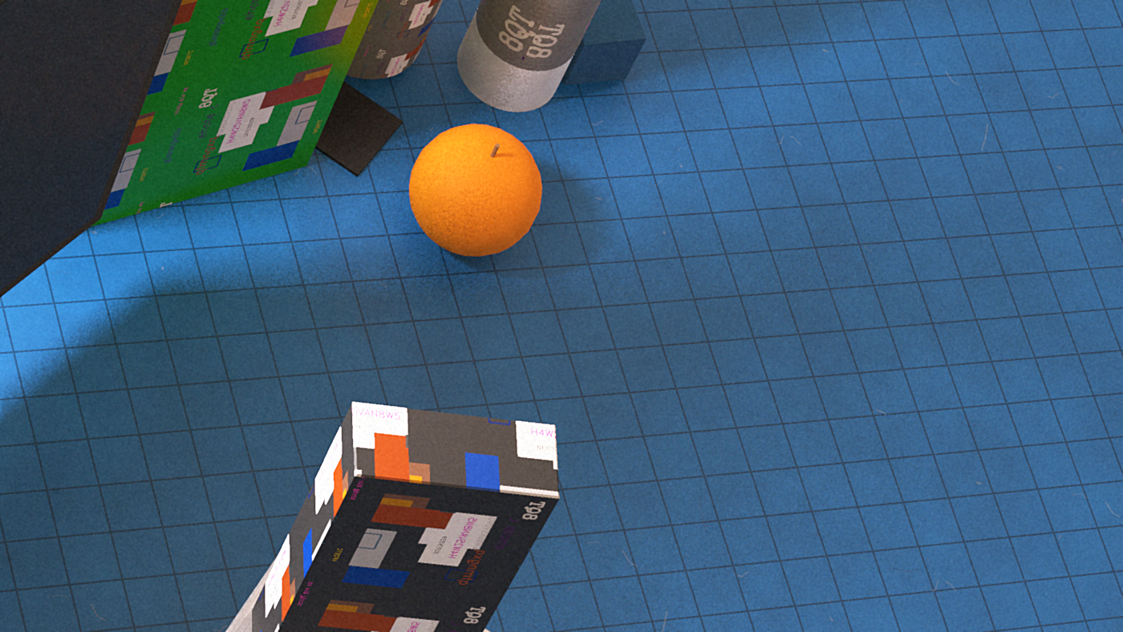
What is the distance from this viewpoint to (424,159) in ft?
7.882

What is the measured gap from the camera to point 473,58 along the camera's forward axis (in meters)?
2.484

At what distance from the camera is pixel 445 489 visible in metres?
1.860

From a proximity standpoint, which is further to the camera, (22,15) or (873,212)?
(873,212)

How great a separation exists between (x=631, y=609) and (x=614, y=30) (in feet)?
1.164

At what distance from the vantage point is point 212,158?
2.374 metres

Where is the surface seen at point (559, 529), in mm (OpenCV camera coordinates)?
(-1, 114, 2356)

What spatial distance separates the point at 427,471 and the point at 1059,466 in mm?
704

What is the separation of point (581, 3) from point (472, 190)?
12.5 centimetres

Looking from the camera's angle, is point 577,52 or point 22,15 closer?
point 22,15

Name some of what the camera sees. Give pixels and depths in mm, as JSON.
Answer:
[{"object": "tile", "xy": [355, 130], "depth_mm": 2457}]

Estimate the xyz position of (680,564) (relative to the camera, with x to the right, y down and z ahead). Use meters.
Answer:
(0.064, 0.133, 2.366)

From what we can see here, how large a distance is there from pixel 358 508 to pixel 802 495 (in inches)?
23.14

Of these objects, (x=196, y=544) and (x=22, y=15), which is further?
(x=196, y=544)

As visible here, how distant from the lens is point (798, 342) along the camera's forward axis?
2.470 m

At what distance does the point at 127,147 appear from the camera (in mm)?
2316

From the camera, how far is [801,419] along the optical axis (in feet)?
8.012

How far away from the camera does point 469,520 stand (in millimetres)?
1882
